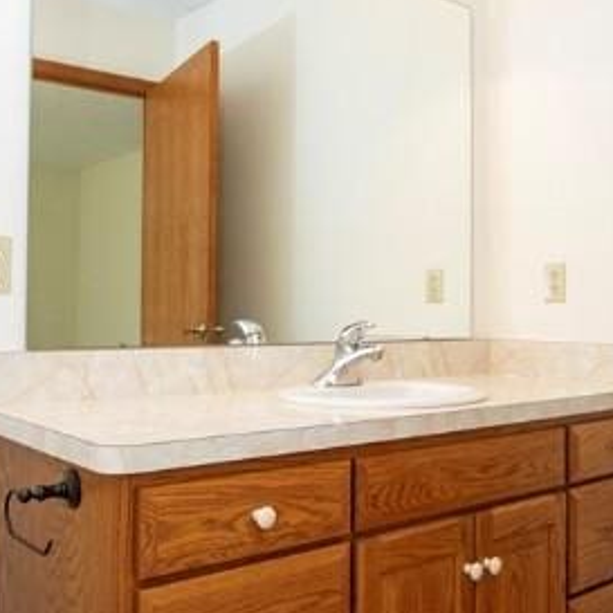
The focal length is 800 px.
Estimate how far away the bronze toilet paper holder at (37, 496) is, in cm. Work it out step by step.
Opposite edges: (74, 468), (36, 556)
Real span ~ 14.3 cm
Apparent span = sqrt((74 - 36)**2 + (556 - 468)**2) = 96 px
Distance from the camera = focal length * real span / apparent span = 800 * 14.3 / 96 = 119.2 cm
